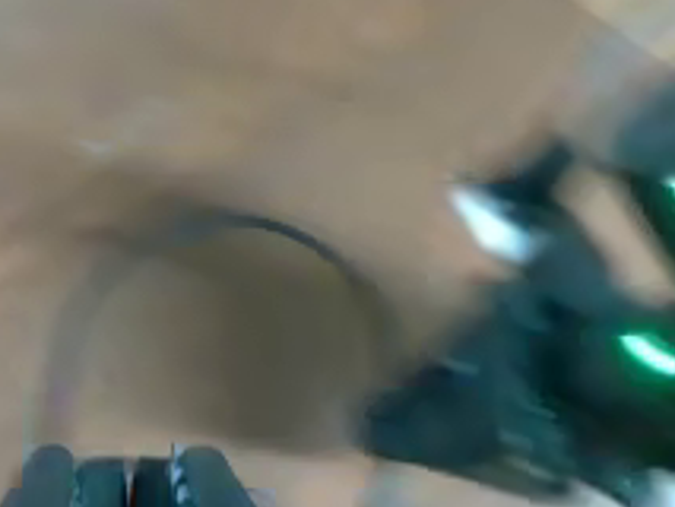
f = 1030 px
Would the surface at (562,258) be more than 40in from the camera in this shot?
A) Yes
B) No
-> B) No
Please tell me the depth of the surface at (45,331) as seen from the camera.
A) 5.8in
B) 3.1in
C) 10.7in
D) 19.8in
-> D) 19.8in
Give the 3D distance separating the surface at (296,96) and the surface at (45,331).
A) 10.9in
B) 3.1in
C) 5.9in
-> A) 10.9in
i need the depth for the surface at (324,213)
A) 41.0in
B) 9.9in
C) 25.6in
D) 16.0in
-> C) 25.6in
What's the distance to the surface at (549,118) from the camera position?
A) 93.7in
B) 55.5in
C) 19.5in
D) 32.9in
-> D) 32.9in
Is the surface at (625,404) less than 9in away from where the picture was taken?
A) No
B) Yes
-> A) No
